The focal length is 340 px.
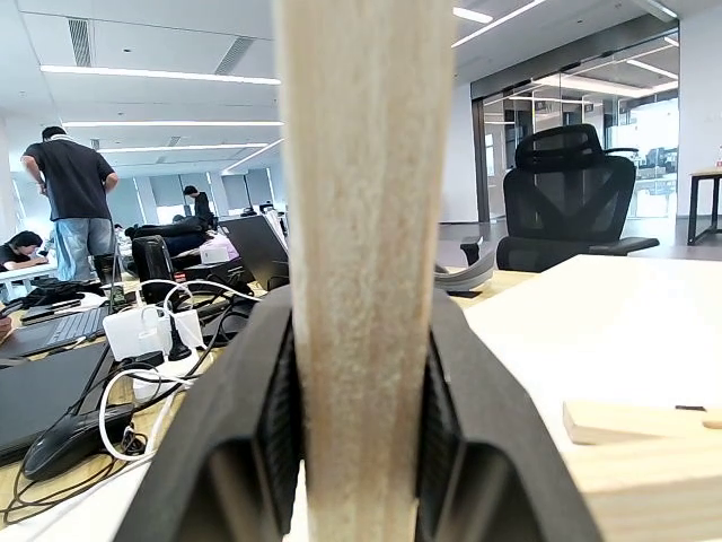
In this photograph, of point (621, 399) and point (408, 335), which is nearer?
point (408, 335)

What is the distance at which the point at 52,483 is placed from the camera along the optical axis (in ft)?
1.169

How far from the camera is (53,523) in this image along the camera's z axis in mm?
308

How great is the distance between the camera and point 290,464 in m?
0.064

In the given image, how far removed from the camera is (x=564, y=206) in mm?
1314

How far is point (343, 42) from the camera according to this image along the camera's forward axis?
47 millimetres

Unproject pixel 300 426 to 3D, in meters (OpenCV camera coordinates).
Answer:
(-0.012, 0.029, 0.068)

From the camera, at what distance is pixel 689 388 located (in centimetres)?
35.9

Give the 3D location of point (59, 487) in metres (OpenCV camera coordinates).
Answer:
(-0.312, 0.217, 0.352)

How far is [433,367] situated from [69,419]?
52.5cm

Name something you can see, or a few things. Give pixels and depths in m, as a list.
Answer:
- leg [361, 282]: 0.057 m

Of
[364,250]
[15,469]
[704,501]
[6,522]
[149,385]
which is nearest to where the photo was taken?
[364,250]

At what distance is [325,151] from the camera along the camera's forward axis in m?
0.051

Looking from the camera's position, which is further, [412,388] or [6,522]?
[6,522]

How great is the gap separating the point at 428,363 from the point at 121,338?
2.173ft

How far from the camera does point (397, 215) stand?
0.054m

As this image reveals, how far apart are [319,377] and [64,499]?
0.438m

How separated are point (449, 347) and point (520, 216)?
1.567 m
